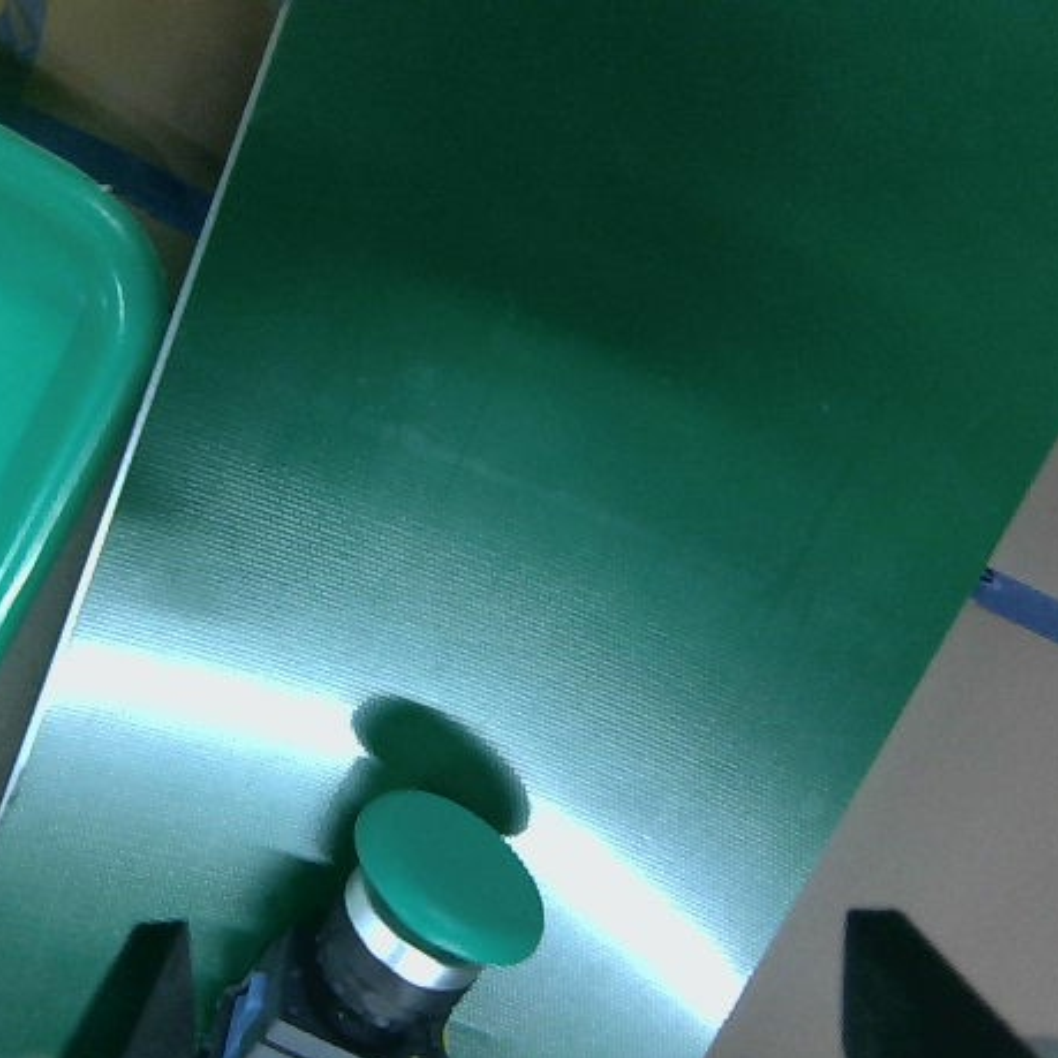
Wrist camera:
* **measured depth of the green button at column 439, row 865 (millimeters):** 190
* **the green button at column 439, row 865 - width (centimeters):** 3.6
